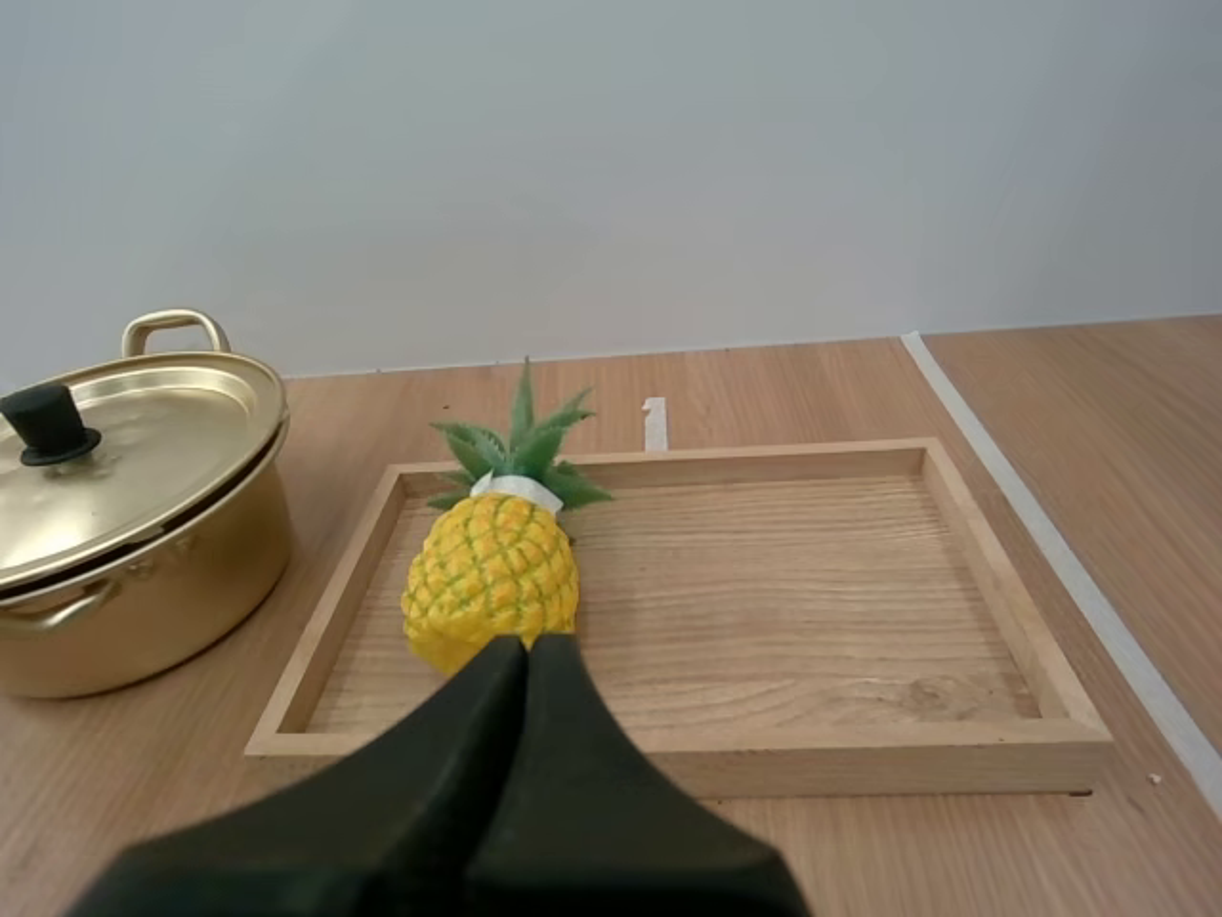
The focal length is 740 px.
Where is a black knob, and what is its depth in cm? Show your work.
Position in the image: (44, 415)
Opposite edges: (34, 386), (66, 460)
Size in pixels = sqrt((66 - 34)**2 + (460 - 386)**2) = 81 px
True size ~ 3.0 cm
Depth = focal length * true size / size in pixels = 740 * 3.0 / 81 = 27.4 cm
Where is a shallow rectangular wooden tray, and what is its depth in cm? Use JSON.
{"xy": [812, 621], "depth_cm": 27.8}
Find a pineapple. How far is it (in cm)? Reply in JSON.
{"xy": [493, 572], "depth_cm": 23.4}
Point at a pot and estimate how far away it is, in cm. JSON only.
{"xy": [146, 535], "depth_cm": 25.3}
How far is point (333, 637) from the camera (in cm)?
28.1
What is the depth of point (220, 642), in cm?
30.6
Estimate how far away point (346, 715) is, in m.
0.26
